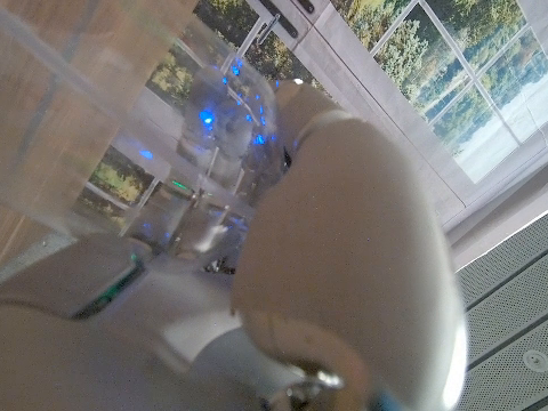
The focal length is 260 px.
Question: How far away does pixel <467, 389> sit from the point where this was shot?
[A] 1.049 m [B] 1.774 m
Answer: A

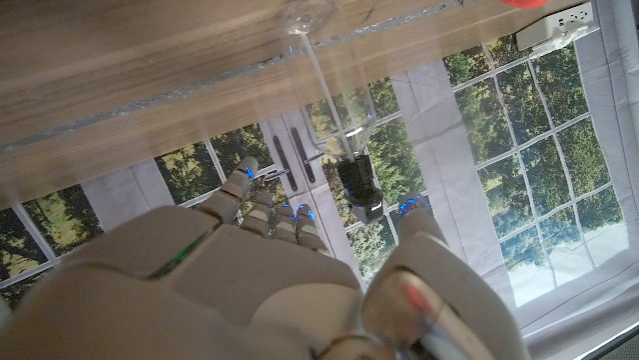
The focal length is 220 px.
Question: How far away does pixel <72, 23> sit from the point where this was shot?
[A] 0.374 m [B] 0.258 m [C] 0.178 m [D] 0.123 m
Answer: D

